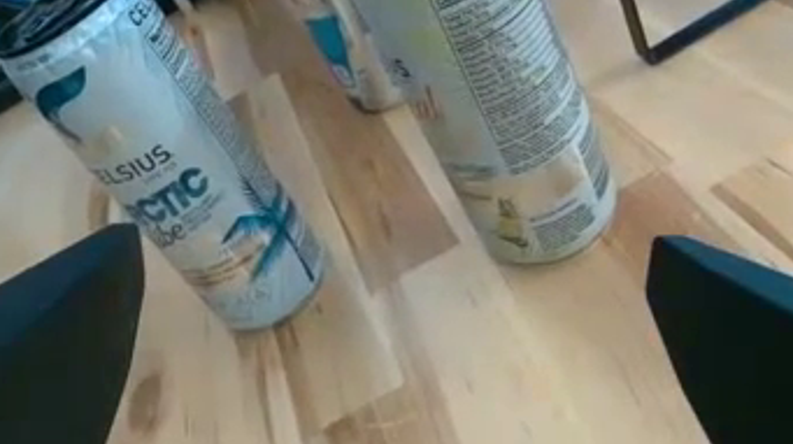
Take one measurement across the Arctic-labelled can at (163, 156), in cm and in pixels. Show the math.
Actual size ≈ 5.3 cm
Opposite edges: (115, 198), (224, 104)
Size in the image = √((224 - 115)² + (198 - 104)²) = 144 px
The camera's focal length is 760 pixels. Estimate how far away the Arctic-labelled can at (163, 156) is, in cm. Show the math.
Distance = focal length · actual size / size in the image = 760 · 5.3 / 144 = 28.0 cm
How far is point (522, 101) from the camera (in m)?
0.241
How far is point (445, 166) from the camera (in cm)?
27.3
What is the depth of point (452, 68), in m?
0.232
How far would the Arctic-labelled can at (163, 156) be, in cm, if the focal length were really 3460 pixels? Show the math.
Distance = focal length · actual size / size in the image = 3460 · 5.3 / 144 = 127.3 cm
